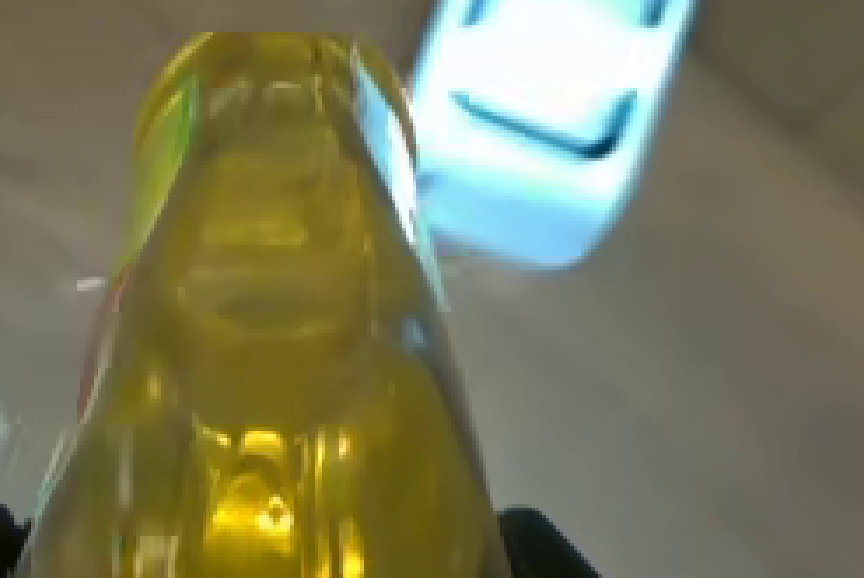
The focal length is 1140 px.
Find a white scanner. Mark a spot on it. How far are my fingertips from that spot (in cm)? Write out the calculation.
Where the fingertips would meet: pixel (288, 570), depth ≈ 9.5 cm
White scanner: pixel (557, 82), depth ≈ 42.5 cm
Forward = object depth - fingertip depth = 42.5 - 9.5 = 33.0 cm
Right of the fingertips ≈ 10.0 cm
Down from the fingertips ≈ -6.1 cm
Total distance = sqrt(forward^2 + right^2 + down^2) = sqrt(33.0^2 + 10.0^2 + (-6.1)^2) = 35.0 cm
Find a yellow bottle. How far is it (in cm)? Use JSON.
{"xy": [271, 401], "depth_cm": 8.9}
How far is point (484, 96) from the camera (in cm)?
42.4
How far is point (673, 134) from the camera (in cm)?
50.8
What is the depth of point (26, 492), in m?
0.408
